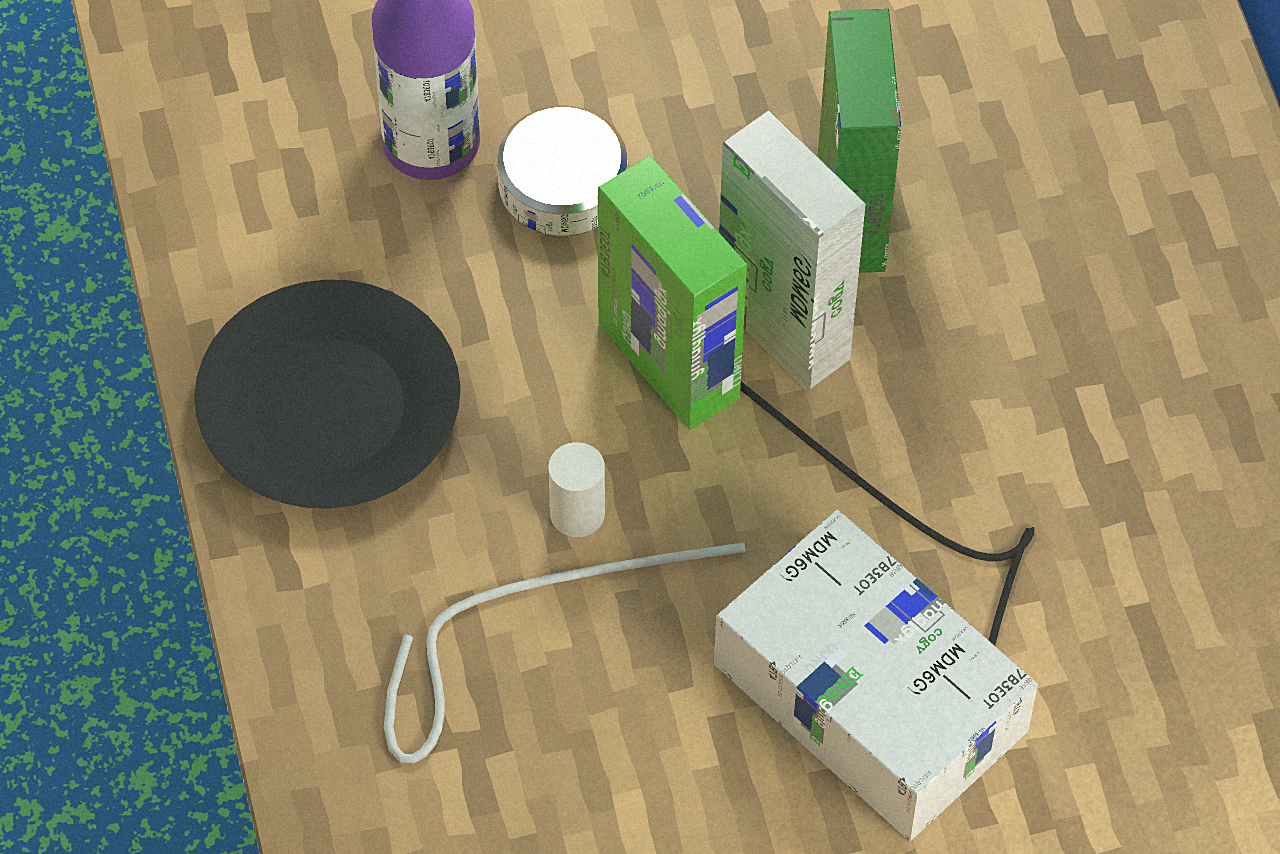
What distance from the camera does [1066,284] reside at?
265.4 centimetres

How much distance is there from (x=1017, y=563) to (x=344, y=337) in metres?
0.46

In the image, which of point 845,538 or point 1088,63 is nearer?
point 845,538

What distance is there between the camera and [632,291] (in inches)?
100.21

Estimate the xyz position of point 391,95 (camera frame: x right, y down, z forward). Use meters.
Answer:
(-0.160, -0.213, 2.621)

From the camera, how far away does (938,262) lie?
8.733 feet

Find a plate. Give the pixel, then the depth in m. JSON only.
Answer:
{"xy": [327, 394], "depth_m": 2.604}

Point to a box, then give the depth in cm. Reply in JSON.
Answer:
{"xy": [670, 292], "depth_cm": 248.7}

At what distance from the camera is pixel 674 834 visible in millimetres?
2457

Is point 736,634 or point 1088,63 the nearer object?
point 736,634

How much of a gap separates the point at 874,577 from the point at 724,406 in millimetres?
192

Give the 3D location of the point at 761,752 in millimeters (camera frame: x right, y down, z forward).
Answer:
(74, 199, 2485)

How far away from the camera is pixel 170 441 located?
259.2cm

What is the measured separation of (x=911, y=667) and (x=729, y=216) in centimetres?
31.4

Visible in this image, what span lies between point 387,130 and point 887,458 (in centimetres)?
39.5

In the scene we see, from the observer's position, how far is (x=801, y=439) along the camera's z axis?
2.59 meters

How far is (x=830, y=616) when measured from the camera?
8.056 feet

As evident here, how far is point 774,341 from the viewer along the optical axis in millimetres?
2605
